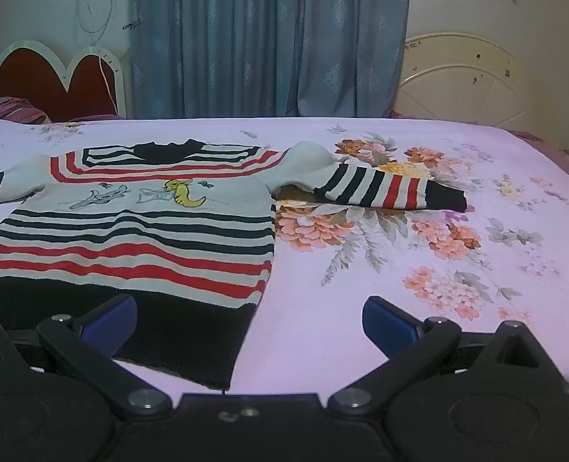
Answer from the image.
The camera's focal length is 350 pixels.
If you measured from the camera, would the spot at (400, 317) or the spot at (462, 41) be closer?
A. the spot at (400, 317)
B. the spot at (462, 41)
A
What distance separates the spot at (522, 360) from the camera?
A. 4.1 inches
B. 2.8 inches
B
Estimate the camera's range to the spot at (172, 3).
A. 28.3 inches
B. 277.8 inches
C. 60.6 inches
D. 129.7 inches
C
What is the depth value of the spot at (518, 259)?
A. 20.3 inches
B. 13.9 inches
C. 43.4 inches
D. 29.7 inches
B
